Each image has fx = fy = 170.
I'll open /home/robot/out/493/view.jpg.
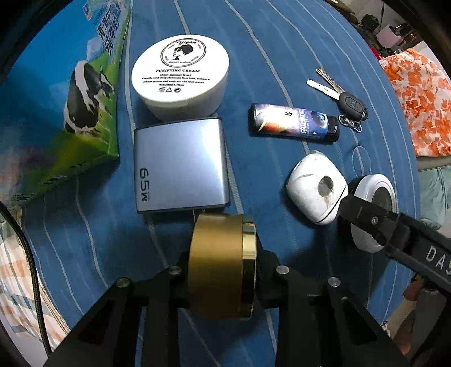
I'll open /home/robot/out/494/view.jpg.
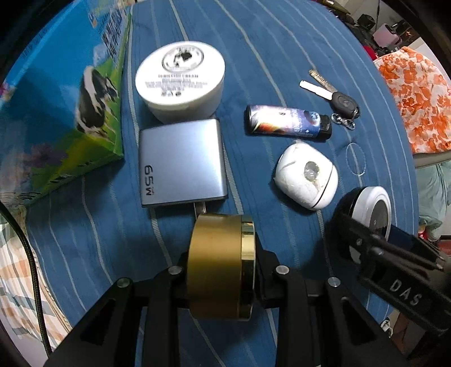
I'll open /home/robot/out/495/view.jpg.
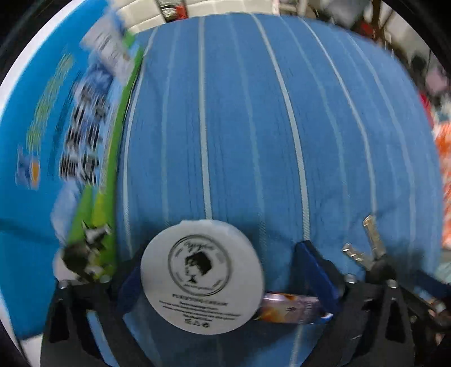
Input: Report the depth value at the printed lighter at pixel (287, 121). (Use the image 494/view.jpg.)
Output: 12 cm
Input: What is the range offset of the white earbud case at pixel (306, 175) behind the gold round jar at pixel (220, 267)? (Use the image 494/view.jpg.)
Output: 4 cm
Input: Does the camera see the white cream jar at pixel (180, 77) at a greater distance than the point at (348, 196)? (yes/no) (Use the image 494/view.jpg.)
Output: no
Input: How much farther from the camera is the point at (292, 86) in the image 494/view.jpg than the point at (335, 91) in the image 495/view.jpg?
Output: 2 cm
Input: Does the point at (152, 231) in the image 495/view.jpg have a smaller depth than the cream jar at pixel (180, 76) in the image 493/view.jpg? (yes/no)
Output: no
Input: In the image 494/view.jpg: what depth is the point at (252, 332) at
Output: 12 cm
